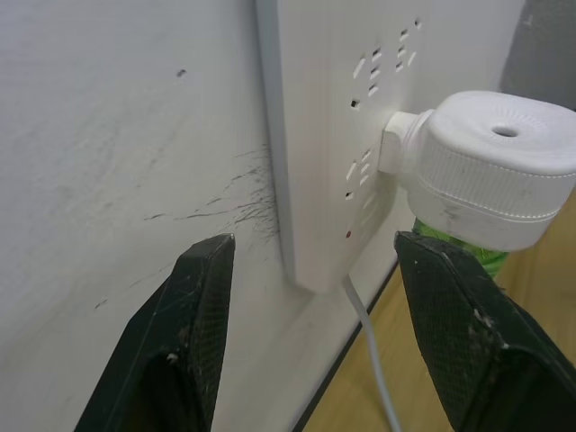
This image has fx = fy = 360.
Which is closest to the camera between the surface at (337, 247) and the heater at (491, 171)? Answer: heater at (491, 171)
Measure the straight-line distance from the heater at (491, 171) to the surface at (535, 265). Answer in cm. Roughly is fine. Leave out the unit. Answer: 38
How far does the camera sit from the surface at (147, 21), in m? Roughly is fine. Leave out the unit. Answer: 0.08
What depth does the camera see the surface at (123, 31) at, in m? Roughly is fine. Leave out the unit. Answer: 0.08
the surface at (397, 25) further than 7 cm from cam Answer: yep
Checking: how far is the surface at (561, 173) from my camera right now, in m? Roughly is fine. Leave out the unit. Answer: 0.11
